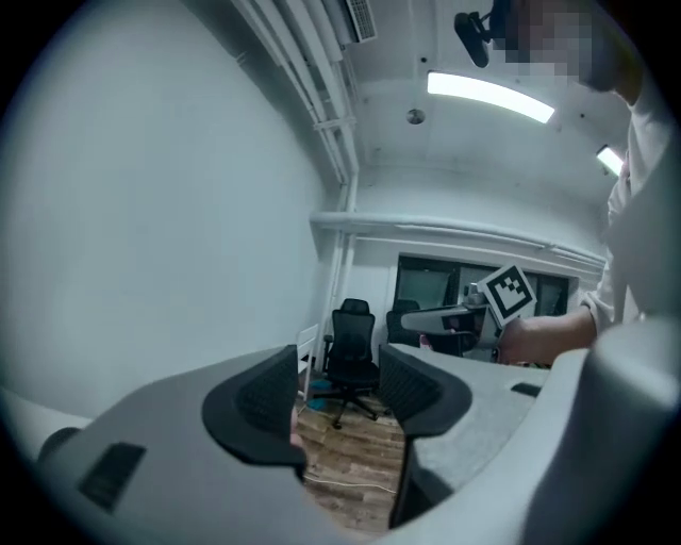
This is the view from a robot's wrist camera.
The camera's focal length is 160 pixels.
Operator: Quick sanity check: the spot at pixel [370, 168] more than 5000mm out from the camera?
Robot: no
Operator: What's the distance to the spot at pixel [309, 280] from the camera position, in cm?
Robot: 219.6cm
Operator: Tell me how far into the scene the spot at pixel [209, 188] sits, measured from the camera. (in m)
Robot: 0.739m
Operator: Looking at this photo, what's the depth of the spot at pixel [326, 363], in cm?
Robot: 145.8cm
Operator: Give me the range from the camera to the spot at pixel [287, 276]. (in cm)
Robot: 169.8cm
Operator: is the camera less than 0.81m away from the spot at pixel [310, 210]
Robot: no
